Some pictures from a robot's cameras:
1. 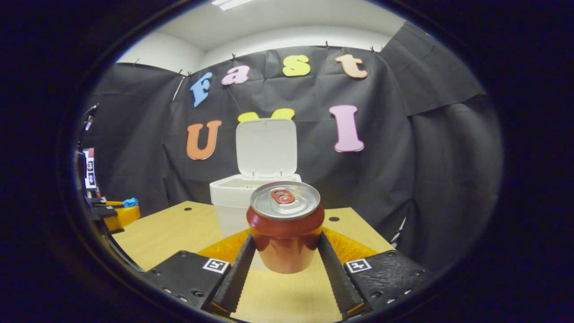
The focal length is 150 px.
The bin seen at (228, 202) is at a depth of 26.1 cm.
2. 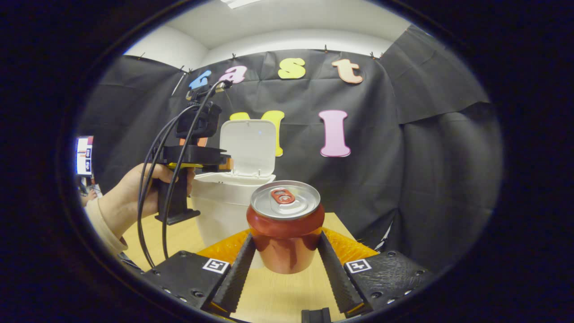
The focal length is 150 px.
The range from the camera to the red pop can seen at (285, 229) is 9.2 cm.
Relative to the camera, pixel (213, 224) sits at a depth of 26.9 cm.
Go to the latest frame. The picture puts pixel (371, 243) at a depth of 71.0 cm.
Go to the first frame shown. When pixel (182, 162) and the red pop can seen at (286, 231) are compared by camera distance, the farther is pixel (182, 162).
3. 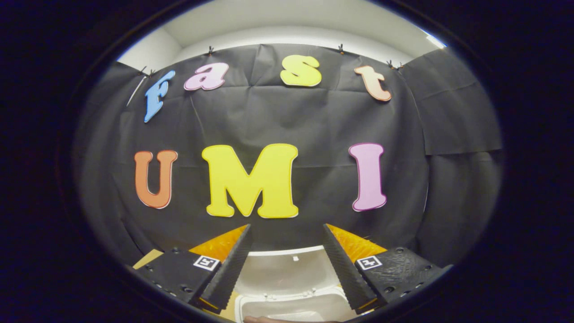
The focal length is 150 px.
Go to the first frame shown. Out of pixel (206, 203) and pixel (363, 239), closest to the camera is pixel (363, 239).
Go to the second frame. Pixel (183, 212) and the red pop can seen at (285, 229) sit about 20.0 cm from each other.
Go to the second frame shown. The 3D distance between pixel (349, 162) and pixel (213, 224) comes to 70.5 cm.
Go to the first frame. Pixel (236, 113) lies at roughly 81.6 cm from the camera.
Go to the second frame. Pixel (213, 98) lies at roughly 83.3 cm from the camera.
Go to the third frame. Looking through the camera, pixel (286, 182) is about 48.7 cm away.
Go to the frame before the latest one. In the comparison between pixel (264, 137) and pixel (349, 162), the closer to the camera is pixel (264, 137).
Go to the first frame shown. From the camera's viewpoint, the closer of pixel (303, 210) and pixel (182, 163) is pixel (303, 210).
